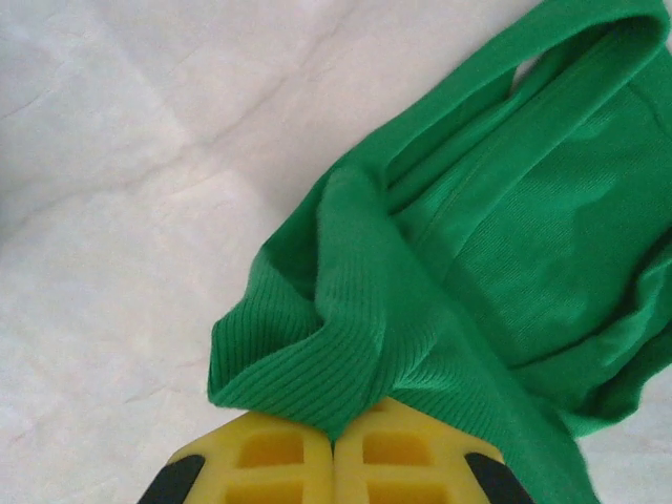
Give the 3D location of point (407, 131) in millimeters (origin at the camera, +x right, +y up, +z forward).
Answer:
(38, 59, 201)

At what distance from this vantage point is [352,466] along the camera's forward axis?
2.35 inches

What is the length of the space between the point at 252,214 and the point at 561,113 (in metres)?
0.16

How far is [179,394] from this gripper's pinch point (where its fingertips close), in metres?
0.18

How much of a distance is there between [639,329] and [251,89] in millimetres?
252

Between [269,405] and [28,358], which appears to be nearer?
[269,405]

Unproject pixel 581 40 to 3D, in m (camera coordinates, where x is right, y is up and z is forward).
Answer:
(0.124, 0.105, 0.201)

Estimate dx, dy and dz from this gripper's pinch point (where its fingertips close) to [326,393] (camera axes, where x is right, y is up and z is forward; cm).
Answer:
(-0.2, 0.9, -1.7)

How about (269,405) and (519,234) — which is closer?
(269,405)

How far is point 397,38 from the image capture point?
19.7 cm

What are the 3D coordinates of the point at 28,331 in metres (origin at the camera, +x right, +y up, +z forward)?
(-0.168, -0.043, 0.227)

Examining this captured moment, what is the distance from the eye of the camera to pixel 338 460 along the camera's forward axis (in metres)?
0.06

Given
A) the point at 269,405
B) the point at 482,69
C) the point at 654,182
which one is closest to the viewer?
the point at 269,405

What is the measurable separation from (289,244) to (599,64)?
0.17m

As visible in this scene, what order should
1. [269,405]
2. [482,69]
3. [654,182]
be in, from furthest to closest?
[654,182] > [482,69] > [269,405]

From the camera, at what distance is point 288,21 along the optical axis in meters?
0.19

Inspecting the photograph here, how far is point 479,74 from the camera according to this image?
19.5cm

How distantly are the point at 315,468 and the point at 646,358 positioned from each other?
26.4cm

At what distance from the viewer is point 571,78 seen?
0.658 feet

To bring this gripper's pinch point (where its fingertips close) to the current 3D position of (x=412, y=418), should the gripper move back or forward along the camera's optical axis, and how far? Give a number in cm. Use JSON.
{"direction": "back", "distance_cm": 1.9}

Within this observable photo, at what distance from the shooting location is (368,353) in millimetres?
83

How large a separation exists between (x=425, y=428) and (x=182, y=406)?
212mm

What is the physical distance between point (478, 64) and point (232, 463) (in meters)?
0.20

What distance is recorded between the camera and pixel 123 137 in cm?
20.3

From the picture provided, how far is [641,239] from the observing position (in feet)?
0.75

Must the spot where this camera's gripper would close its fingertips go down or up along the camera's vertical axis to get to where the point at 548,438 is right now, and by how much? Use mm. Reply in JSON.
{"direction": "down", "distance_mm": 70}

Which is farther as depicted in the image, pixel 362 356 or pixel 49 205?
pixel 49 205
